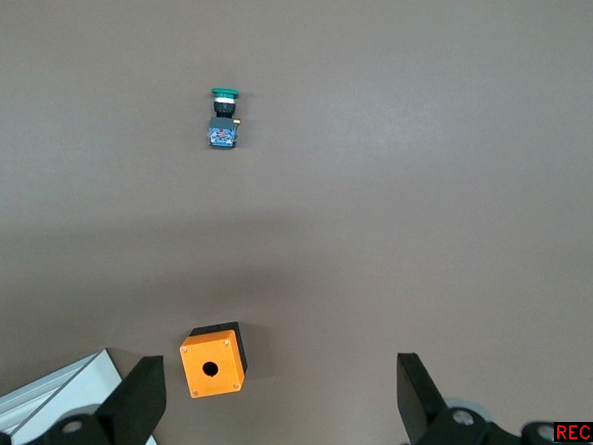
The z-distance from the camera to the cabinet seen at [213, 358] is 54.9 cm.
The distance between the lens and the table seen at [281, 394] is 62.3 cm.
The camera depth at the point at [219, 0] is 53.4 cm.
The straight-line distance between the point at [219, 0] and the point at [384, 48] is 23.5 cm.
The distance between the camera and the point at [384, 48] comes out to 53.4 cm.
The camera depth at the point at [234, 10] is 53.5 cm.
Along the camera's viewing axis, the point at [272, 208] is 57.7 cm out.
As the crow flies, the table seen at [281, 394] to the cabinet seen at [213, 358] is 14.4 cm.
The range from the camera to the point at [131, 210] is 58.6 cm.
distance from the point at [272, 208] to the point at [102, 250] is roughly 26.3 cm
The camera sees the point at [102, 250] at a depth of 59.7 cm.
